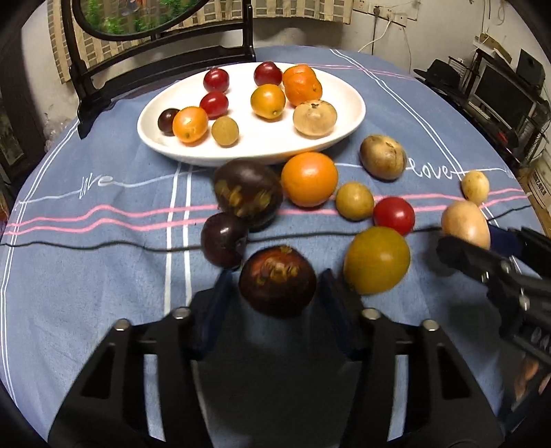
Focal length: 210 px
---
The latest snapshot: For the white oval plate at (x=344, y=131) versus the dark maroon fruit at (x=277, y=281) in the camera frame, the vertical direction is up.
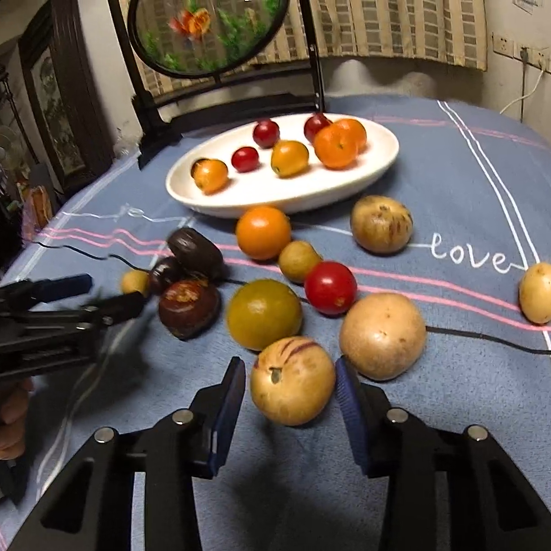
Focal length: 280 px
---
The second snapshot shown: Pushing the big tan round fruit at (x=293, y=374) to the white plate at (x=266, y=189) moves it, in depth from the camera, farther
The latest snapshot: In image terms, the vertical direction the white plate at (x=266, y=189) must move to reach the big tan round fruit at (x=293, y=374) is down.
